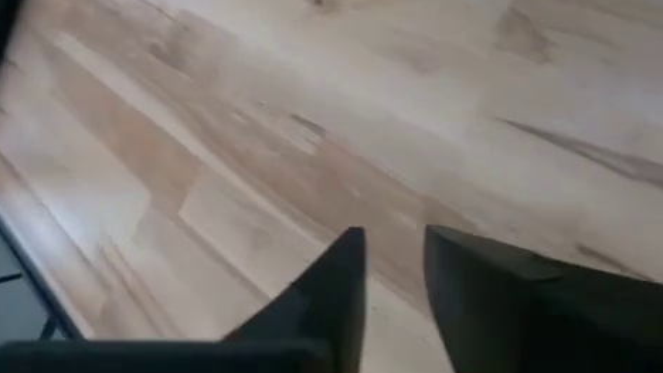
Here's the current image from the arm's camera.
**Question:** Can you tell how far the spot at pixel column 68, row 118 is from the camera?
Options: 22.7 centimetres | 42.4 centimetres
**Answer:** 42.4 centimetres

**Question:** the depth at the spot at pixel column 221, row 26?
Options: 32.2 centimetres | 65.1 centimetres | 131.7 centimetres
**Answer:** 32.2 centimetres

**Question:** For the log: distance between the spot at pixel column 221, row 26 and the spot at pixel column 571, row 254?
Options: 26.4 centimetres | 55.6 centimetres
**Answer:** 26.4 centimetres

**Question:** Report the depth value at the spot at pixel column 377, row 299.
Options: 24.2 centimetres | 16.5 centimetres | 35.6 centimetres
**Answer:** 24.2 centimetres

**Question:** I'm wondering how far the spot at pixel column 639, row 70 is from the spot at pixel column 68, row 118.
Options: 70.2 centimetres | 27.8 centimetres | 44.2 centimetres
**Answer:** 44.2 centimetres

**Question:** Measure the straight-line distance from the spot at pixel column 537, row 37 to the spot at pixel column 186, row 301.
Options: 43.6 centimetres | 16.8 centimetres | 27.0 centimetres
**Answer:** 27.0 centimetres

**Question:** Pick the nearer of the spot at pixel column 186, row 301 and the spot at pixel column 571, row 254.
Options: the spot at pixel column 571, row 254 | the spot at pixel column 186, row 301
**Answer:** the spot at pixel column 571, row 254

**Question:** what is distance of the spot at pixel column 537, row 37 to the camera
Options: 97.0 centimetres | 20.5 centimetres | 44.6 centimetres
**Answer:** 20.5 centimetres

